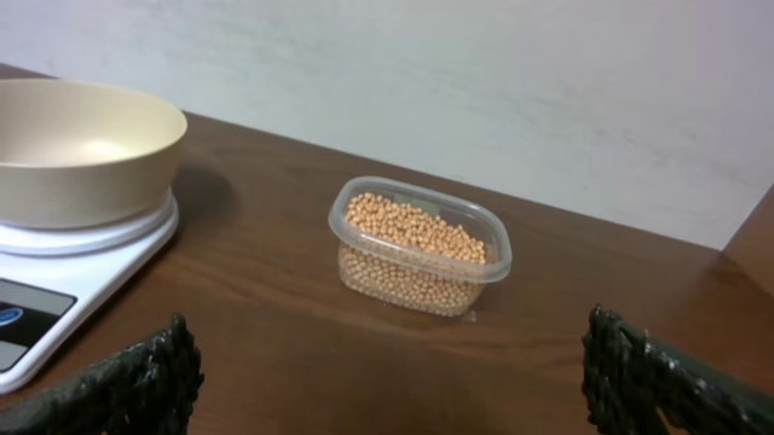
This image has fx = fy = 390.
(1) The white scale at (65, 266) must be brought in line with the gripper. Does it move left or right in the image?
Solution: Right.
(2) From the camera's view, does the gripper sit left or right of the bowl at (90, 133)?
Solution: Right.
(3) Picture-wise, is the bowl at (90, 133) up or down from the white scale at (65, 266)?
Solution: Up.
